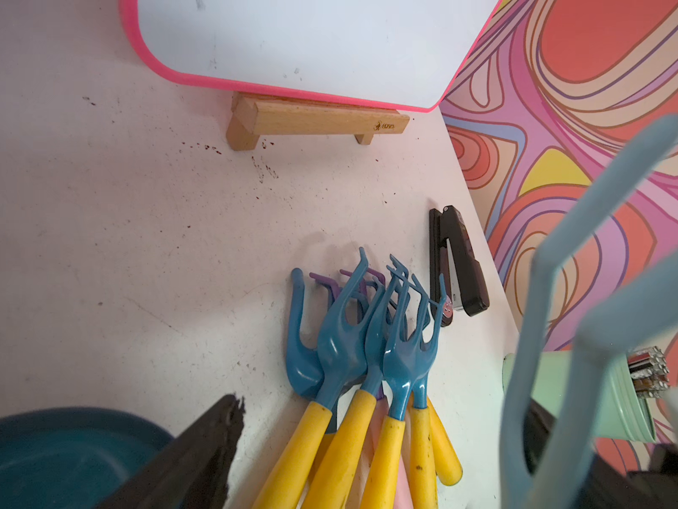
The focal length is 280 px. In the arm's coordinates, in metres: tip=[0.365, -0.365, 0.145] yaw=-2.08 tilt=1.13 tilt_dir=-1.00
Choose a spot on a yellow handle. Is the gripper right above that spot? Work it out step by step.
Yellow handle: at (280, 493)
Where the gripper would land: (229, 406)
Offset right in the picture ≈ 0.029 m
Offset up in the picture ≈ -0.042 m
Picture right, in the arm's axes = (cos(yaw), sin(yaw)) = (cos(-2.08), sin(-2.08)) = (-0.487, -0.873)
Picture up, in the arm's axes = (-sin(yaw), cos(yaw)) = (0.873, -0.487)
Move = offset right × picture right + offset up × picture up = 0.029 × (-0.487, -0.873) + (-0.042) × (0.873, -0.487) = (-0.051, -0.005) m
Target = tip + move = (0.365, -0.365) + (-0.051, -0.005) = (0.314, -0.370) m
Distance to move = √((-0.051)² + (-0.005)²) = 0.051 m
Lined up (within 0.02 m)? 0.051 ≥ 0.02, so no
